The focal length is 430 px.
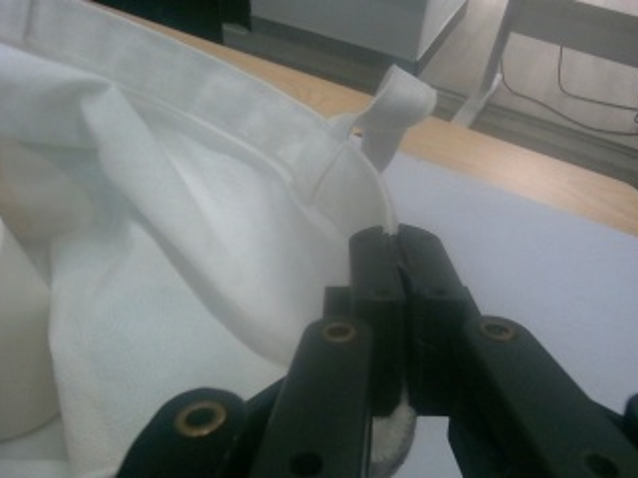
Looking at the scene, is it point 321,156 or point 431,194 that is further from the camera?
point 431,194

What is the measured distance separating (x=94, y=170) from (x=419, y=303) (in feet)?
0.638

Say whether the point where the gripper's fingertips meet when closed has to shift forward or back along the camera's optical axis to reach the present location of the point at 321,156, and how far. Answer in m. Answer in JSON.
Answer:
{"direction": "forward", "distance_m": 0.061}

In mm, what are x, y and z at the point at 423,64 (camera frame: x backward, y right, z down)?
(-1715, 424, -704)

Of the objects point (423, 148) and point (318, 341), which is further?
point (423, 148)

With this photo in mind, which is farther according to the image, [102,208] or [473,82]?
[473,82]

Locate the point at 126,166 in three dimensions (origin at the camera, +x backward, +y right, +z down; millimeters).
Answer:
(-200, -85, -32)

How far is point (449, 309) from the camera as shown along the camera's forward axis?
7.6 cm

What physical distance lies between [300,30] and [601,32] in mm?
1101

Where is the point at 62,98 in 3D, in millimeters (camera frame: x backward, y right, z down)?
(-194, -110, -61)

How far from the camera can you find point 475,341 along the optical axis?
0.066 metres

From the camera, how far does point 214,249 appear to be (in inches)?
7.76

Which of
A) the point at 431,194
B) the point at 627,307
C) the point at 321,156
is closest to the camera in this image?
the point at 321,156

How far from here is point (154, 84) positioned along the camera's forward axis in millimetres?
193

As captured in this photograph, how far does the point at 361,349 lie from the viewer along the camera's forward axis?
0.215 ft

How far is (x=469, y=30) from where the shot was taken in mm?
1967

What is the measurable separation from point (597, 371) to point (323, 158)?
0.212 metres

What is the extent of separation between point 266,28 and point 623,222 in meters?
1.799

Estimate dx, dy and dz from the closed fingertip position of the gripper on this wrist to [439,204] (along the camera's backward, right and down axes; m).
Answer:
(-0.224, 0.078, -0.034)

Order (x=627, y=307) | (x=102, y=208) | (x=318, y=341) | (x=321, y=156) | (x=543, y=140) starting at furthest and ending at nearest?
(x=543, y=140) > (x=627, y=307) > (x=102, y=208) > (x=321, y=156) > (x=318, y=341)

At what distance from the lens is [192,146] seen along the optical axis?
0.654 feet

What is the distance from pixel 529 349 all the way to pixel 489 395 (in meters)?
0.011

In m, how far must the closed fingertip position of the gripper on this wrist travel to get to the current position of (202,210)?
0.114

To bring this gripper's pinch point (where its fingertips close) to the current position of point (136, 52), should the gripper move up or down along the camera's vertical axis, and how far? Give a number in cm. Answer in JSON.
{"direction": "up", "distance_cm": 8.6}

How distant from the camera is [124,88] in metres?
0.196

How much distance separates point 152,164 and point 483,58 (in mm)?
1932

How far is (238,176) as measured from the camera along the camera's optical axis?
0.195 m
